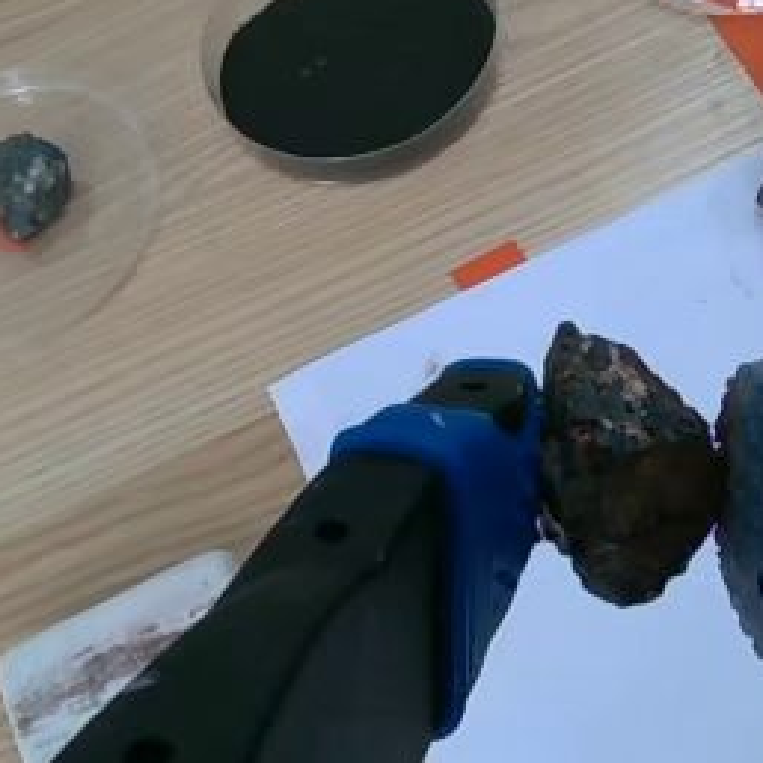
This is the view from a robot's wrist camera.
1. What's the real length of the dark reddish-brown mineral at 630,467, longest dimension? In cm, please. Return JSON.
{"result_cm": 3.0}
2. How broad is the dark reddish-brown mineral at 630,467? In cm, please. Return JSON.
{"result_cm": 2.1}
